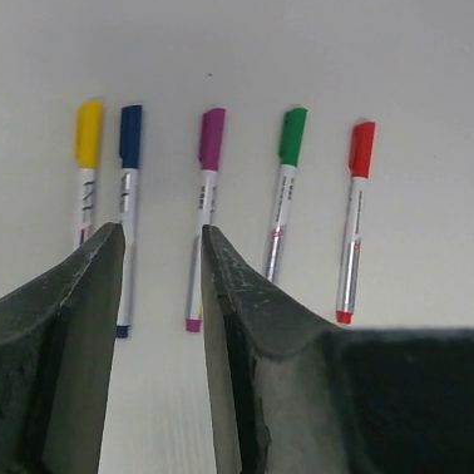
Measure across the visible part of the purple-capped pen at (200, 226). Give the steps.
Physical size ~ 14.1 cm
Edge pixels: (189, 330), (214, 108)
Apparent size = sqrt((214 - 189)**2 + (330 - 108)**2) = 223 px
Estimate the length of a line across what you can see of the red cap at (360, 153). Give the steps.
Physical size ~ 3.9 cm
Edge pixels: (358, 175), (364, 122)
Apparent size = sqrt((364 - 358)**2 + (175 - 122)**2) = 53 px
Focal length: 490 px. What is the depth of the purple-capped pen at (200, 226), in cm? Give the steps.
Depth = focal length * physical size / apparent size = 490 * 14.1 / 223 = 31.0 cm
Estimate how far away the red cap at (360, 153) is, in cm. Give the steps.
Depth = focal length * physical size / apparent size = 490 * 3.9 / 53 = 36.1 cm
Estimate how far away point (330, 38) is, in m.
0.362
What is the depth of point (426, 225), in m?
0.359
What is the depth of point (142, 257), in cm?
30.2
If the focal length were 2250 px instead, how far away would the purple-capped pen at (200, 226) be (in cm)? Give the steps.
Depth = focal length * physical size / apparent size = 2250 * 14.1 / 223 = 142.3 cm
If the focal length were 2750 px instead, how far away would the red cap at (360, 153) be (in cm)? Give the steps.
Depth = focal length * physical size / apparent size = 2750 * 3.9 / 53 = 202.4 cm
